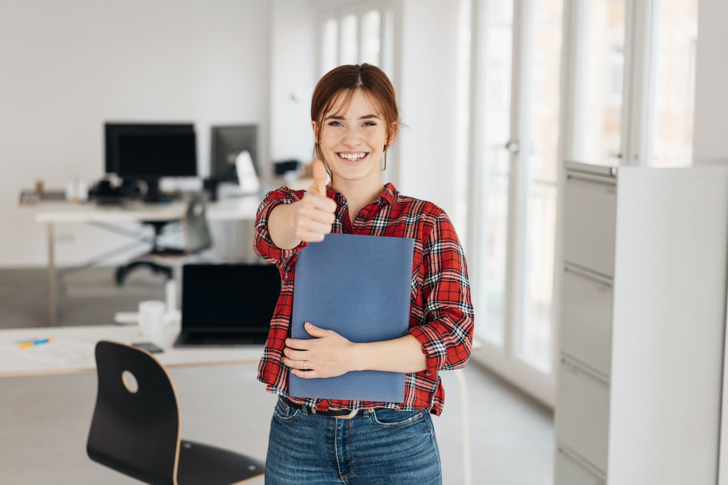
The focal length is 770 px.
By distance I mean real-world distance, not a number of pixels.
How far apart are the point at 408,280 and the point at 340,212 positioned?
204 mm

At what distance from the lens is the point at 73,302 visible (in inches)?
244

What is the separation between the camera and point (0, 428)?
3676 millimetres

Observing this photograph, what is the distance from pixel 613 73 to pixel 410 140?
2.01 meters

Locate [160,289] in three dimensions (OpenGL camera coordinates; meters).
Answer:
(-1.76, -0.41, -6.72)

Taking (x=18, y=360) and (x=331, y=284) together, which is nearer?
(x=331, y=284)

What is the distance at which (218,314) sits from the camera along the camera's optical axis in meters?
2.75

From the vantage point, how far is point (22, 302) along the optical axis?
6.07 metres

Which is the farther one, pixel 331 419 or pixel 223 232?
pixel 223 232

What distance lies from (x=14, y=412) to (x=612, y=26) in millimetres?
3404

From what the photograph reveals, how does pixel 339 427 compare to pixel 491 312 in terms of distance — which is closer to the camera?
pixel 339 427

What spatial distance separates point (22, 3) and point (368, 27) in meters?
3.33

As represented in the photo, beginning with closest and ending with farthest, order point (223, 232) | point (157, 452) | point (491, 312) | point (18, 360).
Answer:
point (157, 452), point (18, 360), point (491, 312), point (223, 232)

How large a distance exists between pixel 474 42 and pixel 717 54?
7.78 ft

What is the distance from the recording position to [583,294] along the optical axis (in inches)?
98.2

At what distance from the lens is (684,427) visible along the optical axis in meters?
2.39

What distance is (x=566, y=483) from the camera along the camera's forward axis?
8.70 feet

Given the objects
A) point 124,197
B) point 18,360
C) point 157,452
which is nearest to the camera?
point 157,452

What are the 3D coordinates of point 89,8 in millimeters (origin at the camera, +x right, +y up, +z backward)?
(-2584, 2200, -7289)

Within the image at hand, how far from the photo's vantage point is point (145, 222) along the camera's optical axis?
6.69 m

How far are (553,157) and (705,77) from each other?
136 cm

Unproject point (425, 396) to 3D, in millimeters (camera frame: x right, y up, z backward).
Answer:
(104, -261, -1313)

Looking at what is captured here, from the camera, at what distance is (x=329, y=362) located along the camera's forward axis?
1.21 metres
